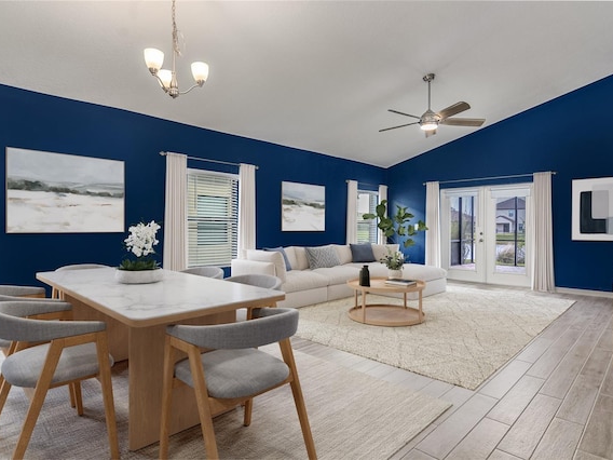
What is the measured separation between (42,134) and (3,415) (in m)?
3.03

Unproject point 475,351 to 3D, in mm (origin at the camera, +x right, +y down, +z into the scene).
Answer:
(1594, 1143, 3275)

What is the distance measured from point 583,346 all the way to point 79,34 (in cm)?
561

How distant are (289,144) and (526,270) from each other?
515 cm

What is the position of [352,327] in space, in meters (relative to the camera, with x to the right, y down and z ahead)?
(0.53, 1.12, 4.02)

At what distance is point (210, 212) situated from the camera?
557cm

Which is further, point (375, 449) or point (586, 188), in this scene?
point (586, 188)

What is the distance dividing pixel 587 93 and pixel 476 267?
12.0 feet

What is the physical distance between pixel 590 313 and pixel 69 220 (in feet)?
22.0

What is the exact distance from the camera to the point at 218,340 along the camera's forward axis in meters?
1.43

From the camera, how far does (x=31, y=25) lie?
310 cm

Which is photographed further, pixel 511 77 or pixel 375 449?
pixel 511 77

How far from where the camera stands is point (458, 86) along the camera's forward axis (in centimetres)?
524

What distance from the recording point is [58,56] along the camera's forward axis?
3.50 m

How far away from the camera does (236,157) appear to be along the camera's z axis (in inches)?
228

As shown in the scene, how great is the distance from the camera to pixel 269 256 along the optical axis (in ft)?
16.3

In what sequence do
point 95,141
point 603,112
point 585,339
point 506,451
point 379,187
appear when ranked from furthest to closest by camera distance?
point 379,187 → point 603,112 → point 95,141 → point 585,339 → point 506,451

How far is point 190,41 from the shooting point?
138 inches

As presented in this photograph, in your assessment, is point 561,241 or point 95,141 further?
point 561,241

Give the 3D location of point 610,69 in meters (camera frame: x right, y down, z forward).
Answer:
(4.76, -2.51, 5.37)

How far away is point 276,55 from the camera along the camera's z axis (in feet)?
12.8

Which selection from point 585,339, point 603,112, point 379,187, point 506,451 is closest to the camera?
point 506,451

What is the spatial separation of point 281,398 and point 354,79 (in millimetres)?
3925
